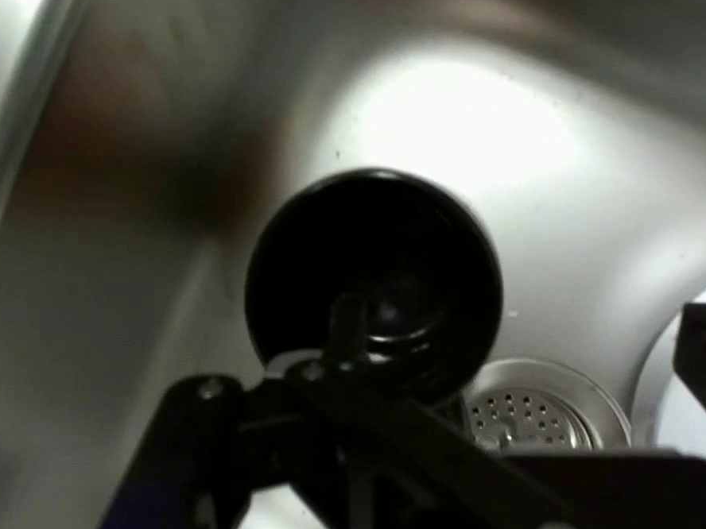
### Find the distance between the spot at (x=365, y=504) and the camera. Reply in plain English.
Along the camera's viewing axis, the spot at (x=365, y=504) is 9.9 cm out.

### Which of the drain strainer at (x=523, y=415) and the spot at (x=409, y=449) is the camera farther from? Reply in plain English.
Of the two, the drain strainer at (x=523, y=415) and the spot at (x=409, y=449), the farther is the drain strainer at (x=523, y=415).

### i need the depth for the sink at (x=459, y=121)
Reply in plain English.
Measured from the camera, the sink at (x=459, y=121) is 28.3 cm away.

